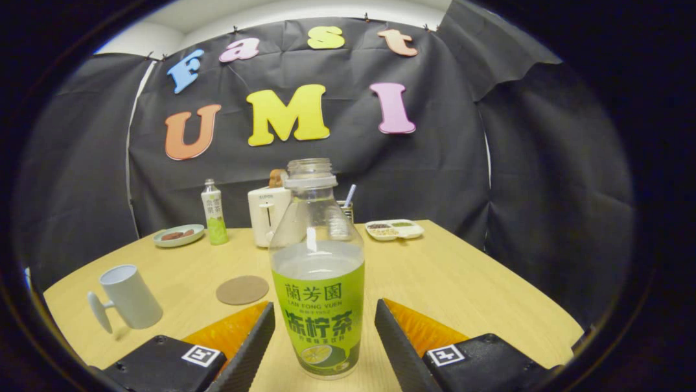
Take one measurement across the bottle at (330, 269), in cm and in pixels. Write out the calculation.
True size ≈ 5.8 cm
Opposite edges: (271, 269), (363, 269)
Size in pixels = 363 − 271 = 92 px
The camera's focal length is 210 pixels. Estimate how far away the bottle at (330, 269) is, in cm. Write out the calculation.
Depth = focal length × true size / size in pixels = 210 × 5.8 / 92 = 13.2 cm
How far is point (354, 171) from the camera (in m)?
0.775
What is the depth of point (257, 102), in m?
0.705
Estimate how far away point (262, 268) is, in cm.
42.1
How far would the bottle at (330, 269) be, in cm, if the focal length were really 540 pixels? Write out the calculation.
Depth = focal length × true size / size in pixels = 540 × 5.8 / 92 = 34.0 cm
